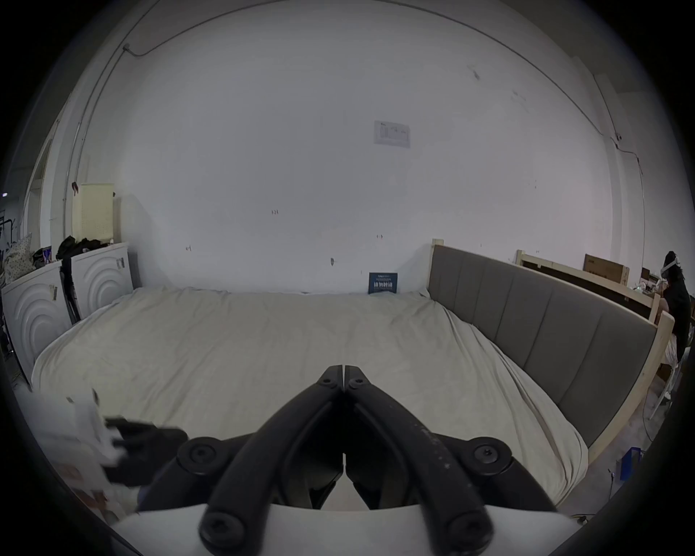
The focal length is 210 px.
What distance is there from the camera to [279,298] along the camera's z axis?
1.05 metres

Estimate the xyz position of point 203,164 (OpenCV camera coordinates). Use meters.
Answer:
(-0.923, -0.731, 0.963)

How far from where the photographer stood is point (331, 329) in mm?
746

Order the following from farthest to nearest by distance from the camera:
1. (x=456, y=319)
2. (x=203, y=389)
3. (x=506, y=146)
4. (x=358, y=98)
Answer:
(x=506, y=146) > (x=358, y=98) > (x=456, y=319) > (x=203, y=389)

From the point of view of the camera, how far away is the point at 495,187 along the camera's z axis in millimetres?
1114

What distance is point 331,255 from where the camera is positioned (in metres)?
1.18

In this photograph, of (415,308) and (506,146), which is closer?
(415,308)

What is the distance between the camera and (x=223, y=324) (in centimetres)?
71.2

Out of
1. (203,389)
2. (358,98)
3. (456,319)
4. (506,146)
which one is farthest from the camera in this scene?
(506,146)

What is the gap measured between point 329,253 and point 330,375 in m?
1.10

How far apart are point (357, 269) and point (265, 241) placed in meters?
0.56

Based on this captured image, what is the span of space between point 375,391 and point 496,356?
620mm

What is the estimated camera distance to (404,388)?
45.3 cm

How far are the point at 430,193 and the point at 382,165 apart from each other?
0.34 meters

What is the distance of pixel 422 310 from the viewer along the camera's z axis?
902mm

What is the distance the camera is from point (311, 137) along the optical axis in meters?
0.99

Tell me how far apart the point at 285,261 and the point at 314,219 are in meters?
0.30

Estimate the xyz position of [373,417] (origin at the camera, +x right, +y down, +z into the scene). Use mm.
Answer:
(9, 51, 64)

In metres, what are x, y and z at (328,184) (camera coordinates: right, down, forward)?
(-0.108, -0.530, 1.070)

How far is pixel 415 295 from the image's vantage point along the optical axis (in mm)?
1125

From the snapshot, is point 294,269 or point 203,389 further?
point 294,269

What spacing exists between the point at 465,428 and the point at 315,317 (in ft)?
2.21

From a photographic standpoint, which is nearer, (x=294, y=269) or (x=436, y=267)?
(x=436, y=267)
